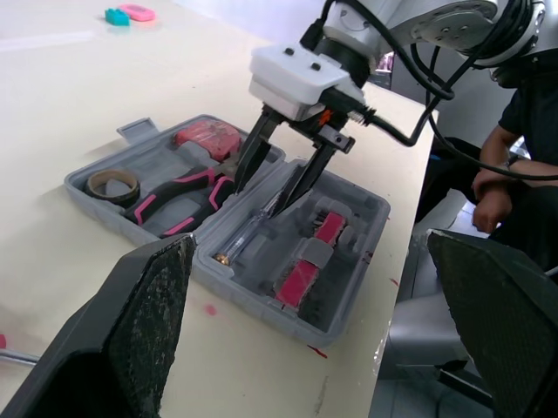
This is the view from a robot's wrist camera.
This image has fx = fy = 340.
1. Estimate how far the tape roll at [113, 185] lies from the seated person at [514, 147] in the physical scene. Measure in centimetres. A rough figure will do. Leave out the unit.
108
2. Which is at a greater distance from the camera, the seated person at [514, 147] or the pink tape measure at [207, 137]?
seated person
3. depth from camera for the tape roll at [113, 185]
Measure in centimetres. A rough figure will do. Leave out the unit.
27
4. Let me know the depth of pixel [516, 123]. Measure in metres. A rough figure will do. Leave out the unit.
0.93
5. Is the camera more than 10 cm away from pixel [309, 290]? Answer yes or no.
yes
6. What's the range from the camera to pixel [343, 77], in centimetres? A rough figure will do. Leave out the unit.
20
